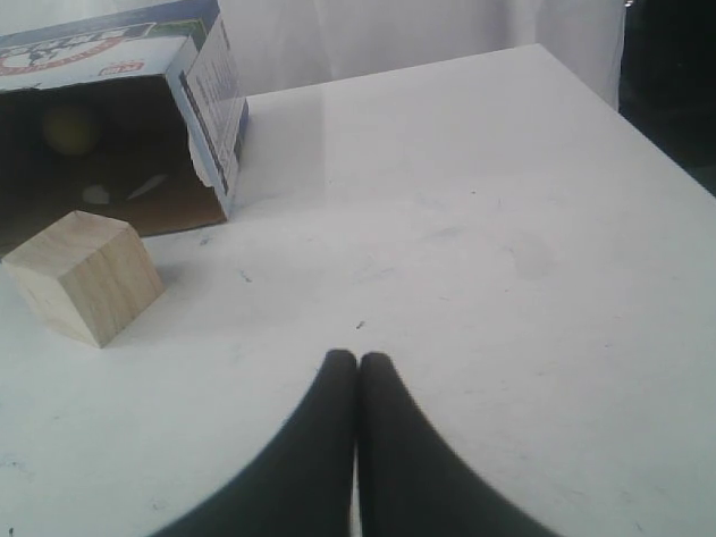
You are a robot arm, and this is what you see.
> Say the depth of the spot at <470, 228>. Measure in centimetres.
Looks like 42.0 centimetres.
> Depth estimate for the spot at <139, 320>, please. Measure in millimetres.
Estimated at 406 millimetres.
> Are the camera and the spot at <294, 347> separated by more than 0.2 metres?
yes
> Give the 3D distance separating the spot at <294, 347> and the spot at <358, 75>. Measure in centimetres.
I get 58.2 centimetres.
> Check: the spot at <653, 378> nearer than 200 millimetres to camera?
no
